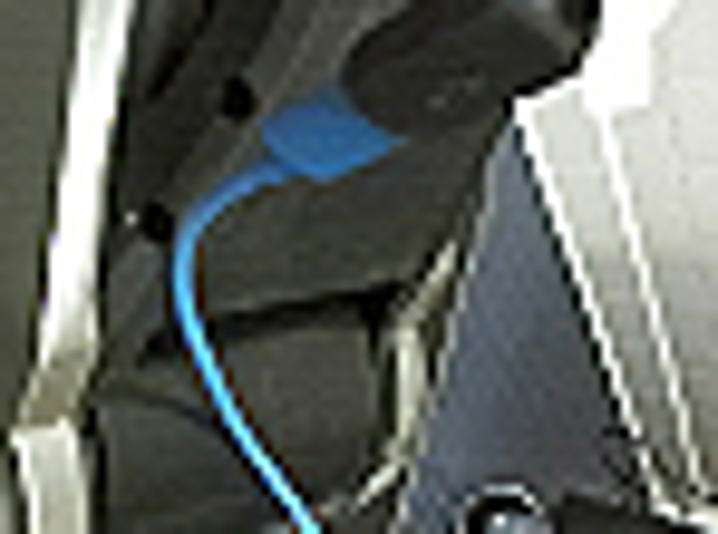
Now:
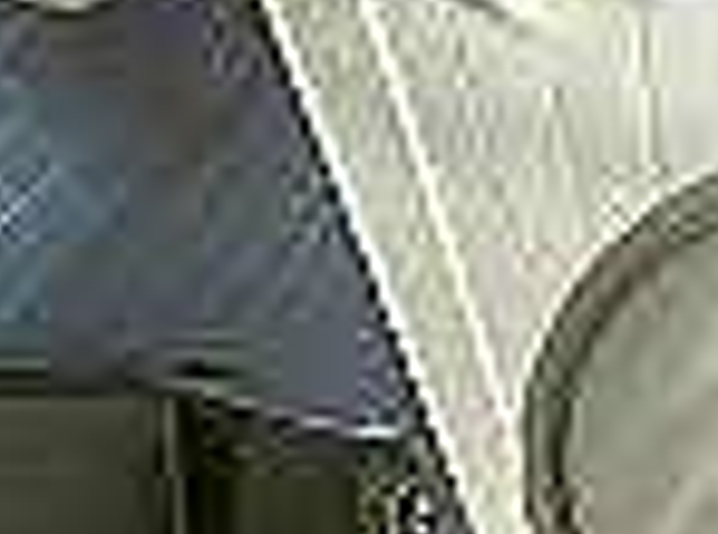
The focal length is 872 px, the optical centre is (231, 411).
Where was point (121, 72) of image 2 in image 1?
out of view
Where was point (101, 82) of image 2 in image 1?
out of view
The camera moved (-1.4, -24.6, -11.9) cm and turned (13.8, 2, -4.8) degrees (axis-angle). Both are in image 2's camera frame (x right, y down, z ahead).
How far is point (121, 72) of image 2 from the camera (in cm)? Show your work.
Same point in image 1: out of view, so can't triangulate
Depth by eye ~ 71.0 cm
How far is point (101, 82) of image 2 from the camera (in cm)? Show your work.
Same point in image 1: out of view, so can't triangulate
Depth by eye ~ 69.9 cm
